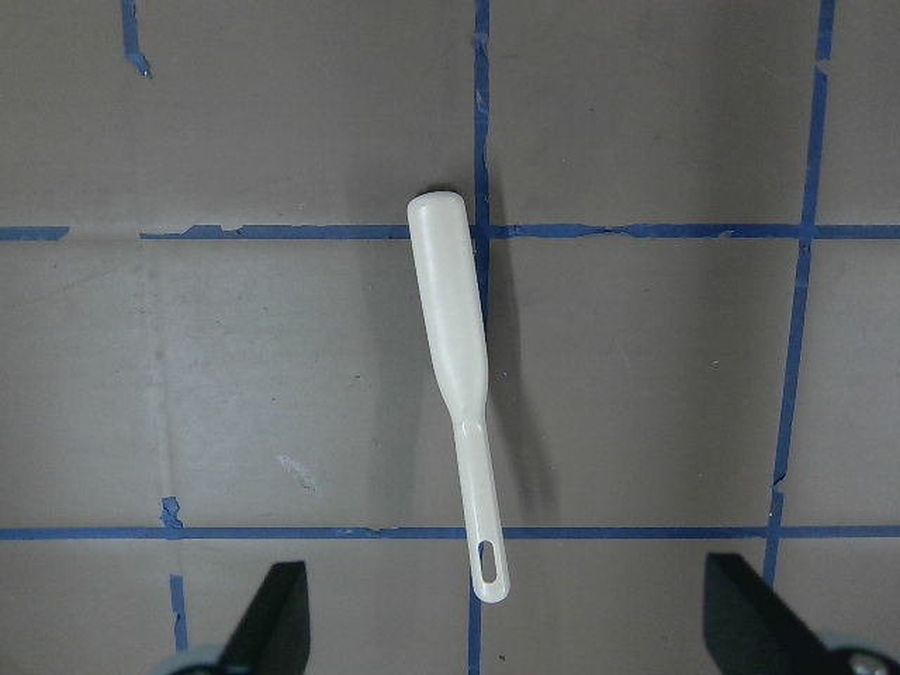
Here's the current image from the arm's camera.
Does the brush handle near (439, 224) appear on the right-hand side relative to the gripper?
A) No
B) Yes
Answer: A) No
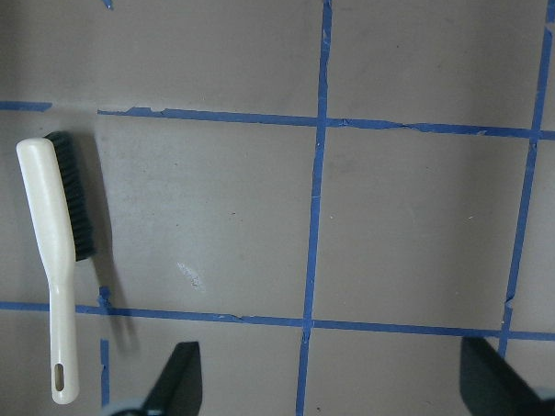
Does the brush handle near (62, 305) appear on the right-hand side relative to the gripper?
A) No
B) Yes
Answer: A) No
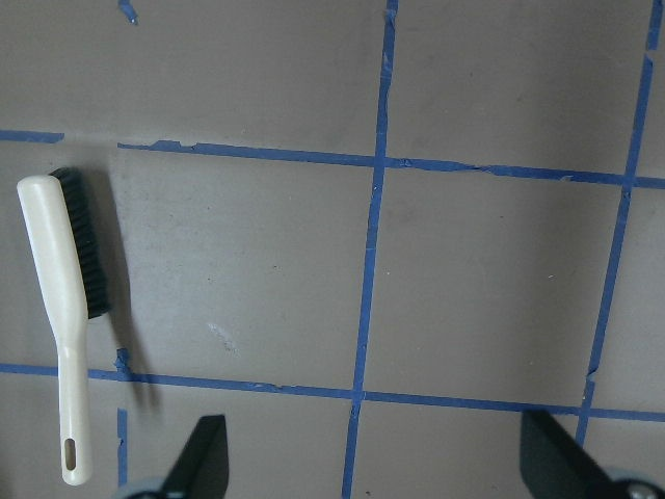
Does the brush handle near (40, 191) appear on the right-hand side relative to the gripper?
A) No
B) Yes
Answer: A) No
